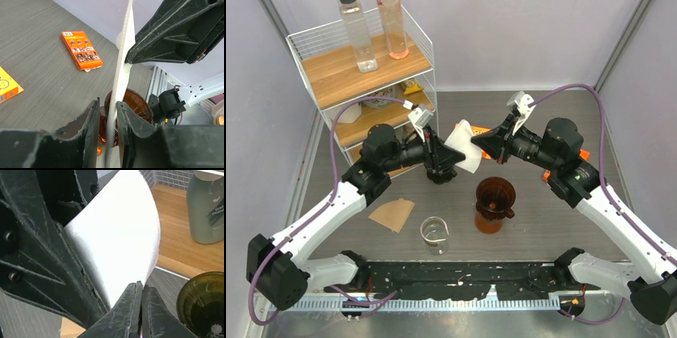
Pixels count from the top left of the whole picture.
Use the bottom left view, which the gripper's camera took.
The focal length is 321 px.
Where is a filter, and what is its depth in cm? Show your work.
Position in the image: (117, 235)
Endpoints: (99, 193), (145, 280)
Apparent span = sqrt((145 - 99)^2 + (280 - 193)^2) = 98 px
True span ≈ 4.5 cm
Depth = focal length * true span / apparent span = 321 * 4.5 / 98 = 14.7 cm
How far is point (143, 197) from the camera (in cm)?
13.1
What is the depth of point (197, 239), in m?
0.58
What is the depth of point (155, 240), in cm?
13.5
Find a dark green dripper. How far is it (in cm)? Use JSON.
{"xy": [217, 305], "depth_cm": 48.8}
